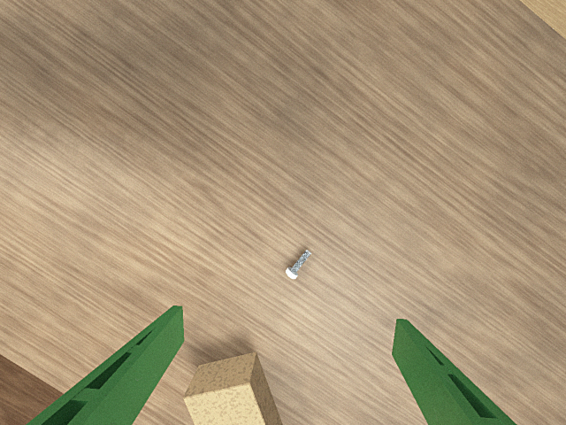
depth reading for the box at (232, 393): 20.3 cm
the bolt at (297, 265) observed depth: 21.0 cm
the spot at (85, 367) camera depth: 25.1 cm
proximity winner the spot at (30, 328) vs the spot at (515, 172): The spot at (515, 172)
